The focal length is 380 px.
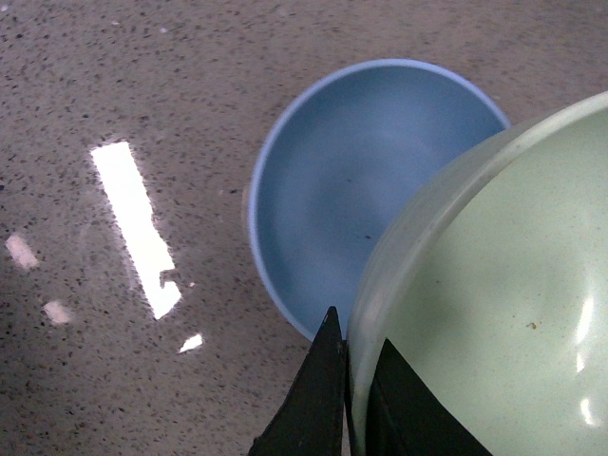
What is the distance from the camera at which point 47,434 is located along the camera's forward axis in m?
0.184

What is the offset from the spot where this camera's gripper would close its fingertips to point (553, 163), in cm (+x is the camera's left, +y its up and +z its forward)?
(-7.0, 4.4, 1.7)

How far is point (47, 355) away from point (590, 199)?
0.786 ft

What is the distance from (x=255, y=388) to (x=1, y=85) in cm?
19.3

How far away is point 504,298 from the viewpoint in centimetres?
13.7

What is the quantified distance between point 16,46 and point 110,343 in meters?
0.149

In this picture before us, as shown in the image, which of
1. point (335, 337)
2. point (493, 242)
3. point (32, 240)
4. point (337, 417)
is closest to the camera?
point (337, 417)

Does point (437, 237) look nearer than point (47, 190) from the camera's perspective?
Yes

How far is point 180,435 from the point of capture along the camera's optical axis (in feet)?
0.643

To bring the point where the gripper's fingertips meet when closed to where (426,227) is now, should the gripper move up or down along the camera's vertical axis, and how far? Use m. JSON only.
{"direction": "up", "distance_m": 0.023}

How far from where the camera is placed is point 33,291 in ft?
0.594

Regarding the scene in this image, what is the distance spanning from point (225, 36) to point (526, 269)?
0.175 m

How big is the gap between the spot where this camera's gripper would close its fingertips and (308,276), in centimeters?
8.1

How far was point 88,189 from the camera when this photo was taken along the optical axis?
0.184 m

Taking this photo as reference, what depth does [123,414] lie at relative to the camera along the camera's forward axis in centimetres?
19.0

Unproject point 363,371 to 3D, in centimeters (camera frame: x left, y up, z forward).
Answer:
(-1.2, -2.8, 7.6)

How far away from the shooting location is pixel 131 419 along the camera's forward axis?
0.627 feet

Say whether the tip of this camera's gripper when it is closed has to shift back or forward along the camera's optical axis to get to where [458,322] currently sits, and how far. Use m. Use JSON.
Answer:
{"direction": "forward", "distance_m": 0.032}

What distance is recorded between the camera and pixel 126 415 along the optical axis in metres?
0.191

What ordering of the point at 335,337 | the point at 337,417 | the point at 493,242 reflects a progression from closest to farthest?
the point at 337,417 < the point at 335,337 < the point at 493,242

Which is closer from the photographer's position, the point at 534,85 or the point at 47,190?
the point at 47,190

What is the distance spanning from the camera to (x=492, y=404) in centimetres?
13.7

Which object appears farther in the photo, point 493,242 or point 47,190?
point 47,190

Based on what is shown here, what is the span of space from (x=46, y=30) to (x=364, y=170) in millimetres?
168

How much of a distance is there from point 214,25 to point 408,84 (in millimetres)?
104

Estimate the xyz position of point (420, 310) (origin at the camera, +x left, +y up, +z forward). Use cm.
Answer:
(-3.8, -2.6, 12.5)

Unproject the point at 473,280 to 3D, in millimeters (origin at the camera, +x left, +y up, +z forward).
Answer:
(-59, -17, 131)
